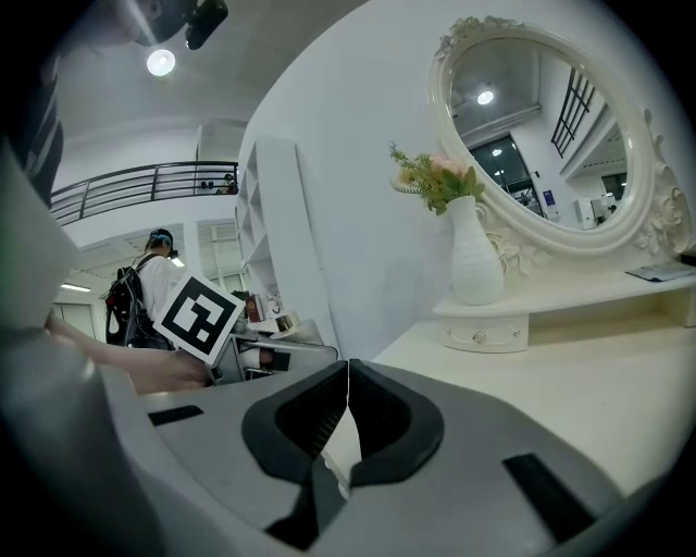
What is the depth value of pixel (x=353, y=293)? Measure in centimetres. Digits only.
72.2
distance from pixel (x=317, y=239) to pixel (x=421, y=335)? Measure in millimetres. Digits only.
679
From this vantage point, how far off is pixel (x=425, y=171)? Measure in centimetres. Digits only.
25.6
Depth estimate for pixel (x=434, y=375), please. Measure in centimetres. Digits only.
24.2
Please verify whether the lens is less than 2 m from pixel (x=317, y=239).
yep
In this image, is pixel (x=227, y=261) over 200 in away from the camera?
nope
